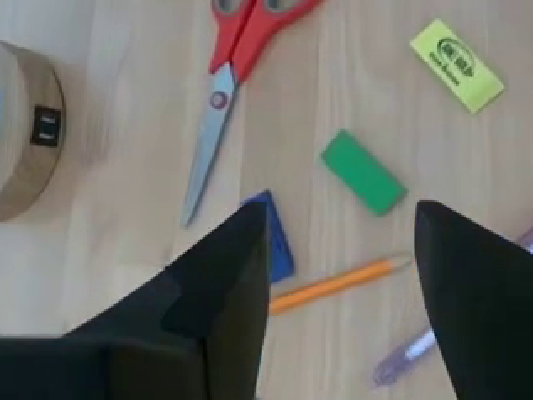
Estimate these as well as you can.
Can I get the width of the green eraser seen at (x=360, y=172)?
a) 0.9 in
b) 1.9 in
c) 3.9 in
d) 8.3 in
a)
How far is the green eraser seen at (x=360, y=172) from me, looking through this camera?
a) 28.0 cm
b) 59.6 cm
a)
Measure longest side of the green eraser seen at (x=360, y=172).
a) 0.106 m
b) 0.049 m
b)
